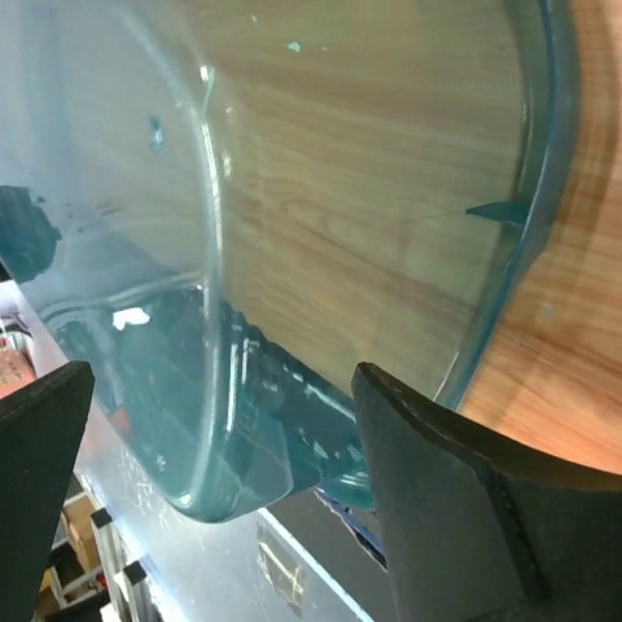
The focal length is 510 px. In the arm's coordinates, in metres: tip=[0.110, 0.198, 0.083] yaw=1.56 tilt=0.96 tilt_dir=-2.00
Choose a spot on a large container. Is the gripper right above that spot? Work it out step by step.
Large container: pixel (244, 200)
Spot straight below the gripper: (383, 300)
Gap right in the image ~ -0.084 m
Gap up in the image ~ 0.016 m
Image right, in the arm's axes = (cos(yaw), sin(yaw)) = (cos(1.56), sin(1.56)) = (0.011, 1.000)
Image up, in the arm's axes = (-sin(yaw), cos(yaw)) = (-1.000, 0.011)
Move = gap right * image right + gap up * image up = -0.084 * (0.011, 1.000) + 0.016 * (-1.000, 0.011) = (-0.017, -0.084) m
Goal = tip + move = (0.110, 0.198) + (-0.017, -0.084) = (0.093, 0.114) m
Distance to move = sqrt((-0.017)**2 + (-0.084)**2) = 0.086 m
Lined up (within 0.02 m)? 0.086 >= 0.02, so no
